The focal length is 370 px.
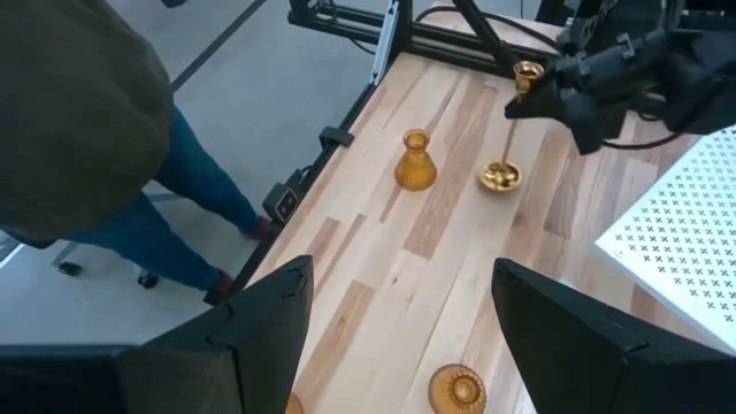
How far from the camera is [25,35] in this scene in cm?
50.2

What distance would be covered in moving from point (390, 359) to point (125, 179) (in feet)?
2.02

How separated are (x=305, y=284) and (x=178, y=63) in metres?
2.32

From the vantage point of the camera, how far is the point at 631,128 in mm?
628

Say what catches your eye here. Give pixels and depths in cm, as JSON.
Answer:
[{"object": "tall holder", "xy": [504, 173], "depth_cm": 59.4}, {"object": "person", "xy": [104, 150], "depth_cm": 65.4}, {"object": "bell-shaped holder", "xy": [415, 161], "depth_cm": 58.0}]

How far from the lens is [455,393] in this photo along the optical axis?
1.303 feet

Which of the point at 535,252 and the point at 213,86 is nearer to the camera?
the point at 535,252

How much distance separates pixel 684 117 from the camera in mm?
347

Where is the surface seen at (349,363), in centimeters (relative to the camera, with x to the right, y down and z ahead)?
(-2.5, 20.6, 49.3)

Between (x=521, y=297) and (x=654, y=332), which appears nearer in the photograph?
(x=654, y=332)

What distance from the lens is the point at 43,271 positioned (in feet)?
4.79

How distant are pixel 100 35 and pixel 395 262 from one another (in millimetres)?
601

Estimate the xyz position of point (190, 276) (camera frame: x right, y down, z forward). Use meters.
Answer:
(-0.559, 0.212, 1.165)

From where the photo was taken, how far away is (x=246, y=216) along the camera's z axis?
1337mm

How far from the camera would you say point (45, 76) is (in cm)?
53.5

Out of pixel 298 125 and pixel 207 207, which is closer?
pixel 207 207

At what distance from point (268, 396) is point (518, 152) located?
2.068ft

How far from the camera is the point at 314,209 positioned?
60.4cm
